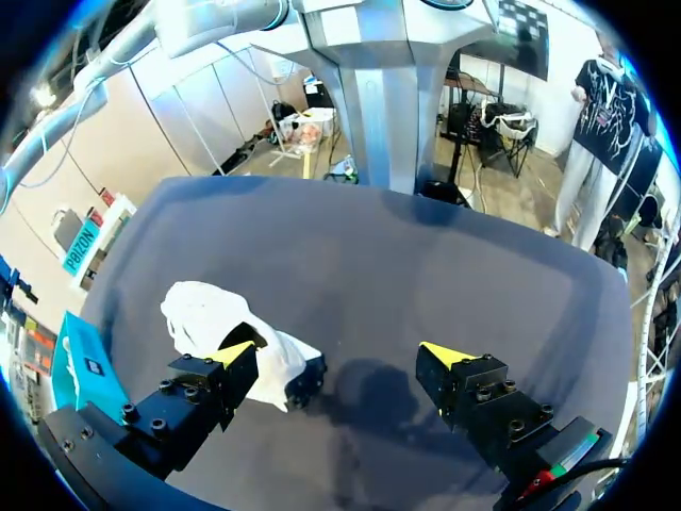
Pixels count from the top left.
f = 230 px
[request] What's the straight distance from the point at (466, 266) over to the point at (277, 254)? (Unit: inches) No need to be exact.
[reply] 12 inches
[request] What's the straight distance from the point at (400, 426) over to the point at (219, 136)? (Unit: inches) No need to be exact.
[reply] 106 inches
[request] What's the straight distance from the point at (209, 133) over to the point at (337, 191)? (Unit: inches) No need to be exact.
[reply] 88 inches
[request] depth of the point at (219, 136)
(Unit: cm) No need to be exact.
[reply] 192 centimetres
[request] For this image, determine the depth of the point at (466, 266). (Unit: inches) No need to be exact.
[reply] 12 inches
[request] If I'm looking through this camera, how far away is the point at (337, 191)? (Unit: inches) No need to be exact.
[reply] 17 inches
